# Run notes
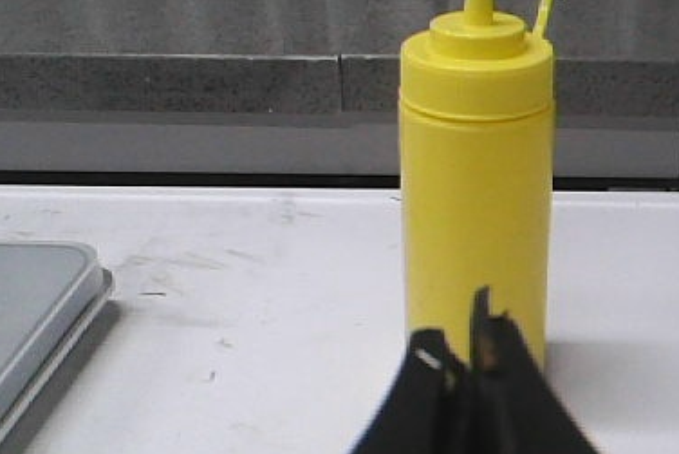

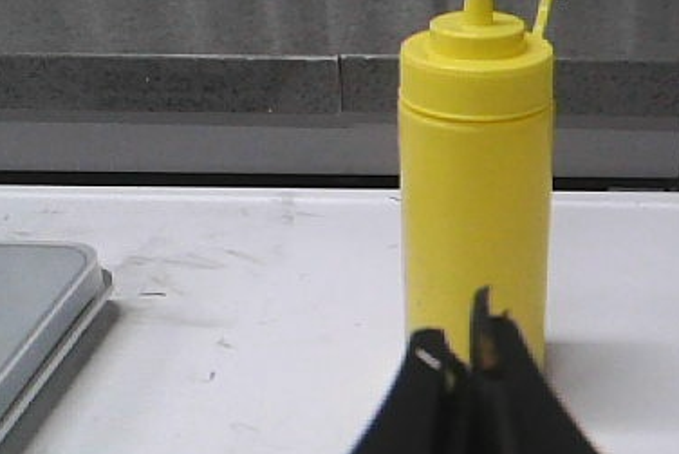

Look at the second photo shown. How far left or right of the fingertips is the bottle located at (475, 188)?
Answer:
Measured sideways from the fingers, the position of the bottle located at (475, 188) is 0.5 cm to the right.
